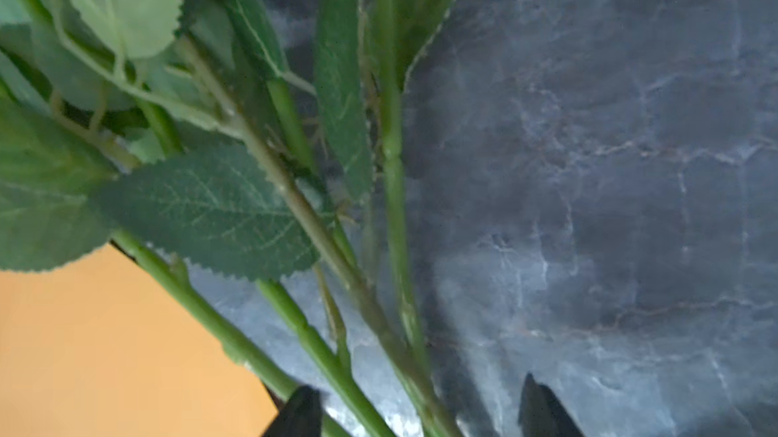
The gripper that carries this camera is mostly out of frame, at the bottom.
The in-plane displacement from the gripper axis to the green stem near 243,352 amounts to 5 centimeters to the left and 2 centimeters down.
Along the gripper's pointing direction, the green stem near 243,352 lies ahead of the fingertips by 3 centimeters.
